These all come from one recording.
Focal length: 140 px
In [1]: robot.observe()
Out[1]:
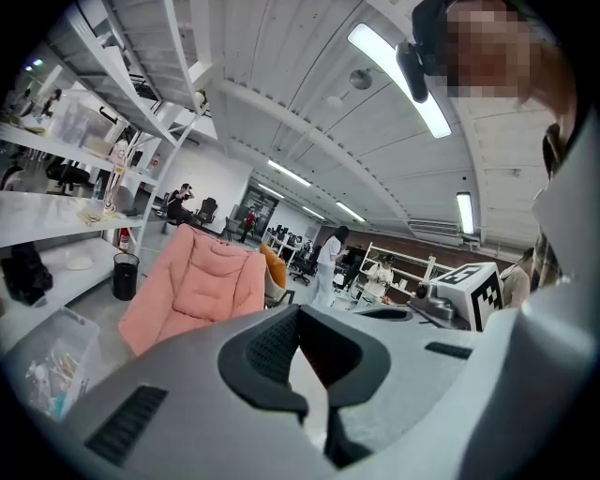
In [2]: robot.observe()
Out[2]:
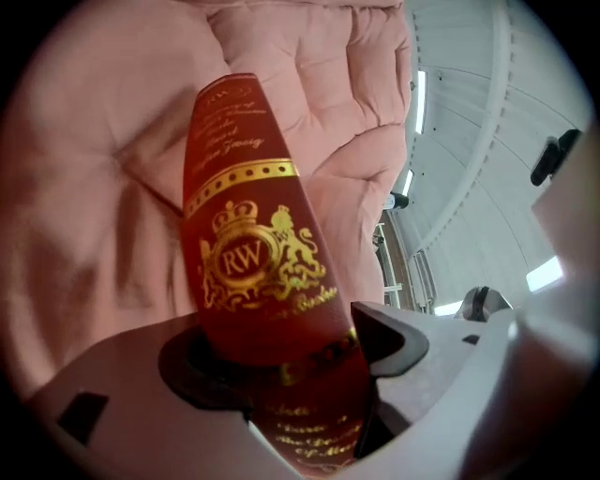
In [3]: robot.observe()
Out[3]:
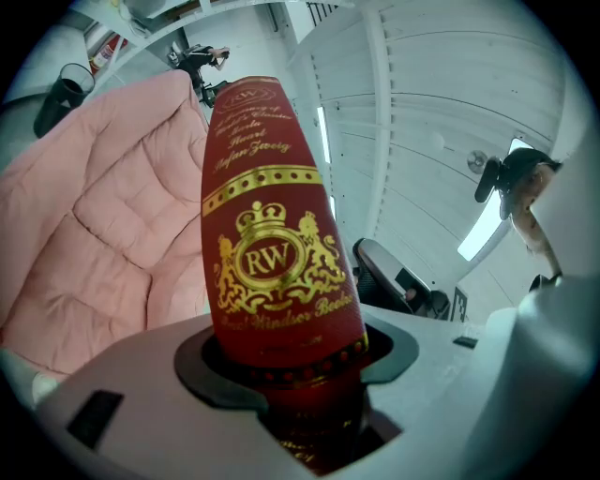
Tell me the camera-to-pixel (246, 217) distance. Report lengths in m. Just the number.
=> 0.07
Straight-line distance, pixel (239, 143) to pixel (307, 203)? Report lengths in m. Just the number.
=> 0.06
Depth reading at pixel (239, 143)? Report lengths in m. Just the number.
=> 0.08
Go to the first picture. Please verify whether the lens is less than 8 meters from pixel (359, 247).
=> yep
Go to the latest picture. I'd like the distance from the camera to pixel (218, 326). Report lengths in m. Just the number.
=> 0.06
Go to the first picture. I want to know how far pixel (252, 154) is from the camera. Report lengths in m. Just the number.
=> 3.50
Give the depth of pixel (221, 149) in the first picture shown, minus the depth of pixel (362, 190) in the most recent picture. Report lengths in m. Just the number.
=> 1.04
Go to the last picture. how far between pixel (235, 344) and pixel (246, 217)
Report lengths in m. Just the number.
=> 0.07
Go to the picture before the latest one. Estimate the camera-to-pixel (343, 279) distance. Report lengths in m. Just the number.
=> 0.21
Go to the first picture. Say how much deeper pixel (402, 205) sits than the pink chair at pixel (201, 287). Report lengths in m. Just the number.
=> 2.26
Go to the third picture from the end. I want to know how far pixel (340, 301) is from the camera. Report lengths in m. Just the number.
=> 2.59
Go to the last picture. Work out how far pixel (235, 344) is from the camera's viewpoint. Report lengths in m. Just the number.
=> 0.06
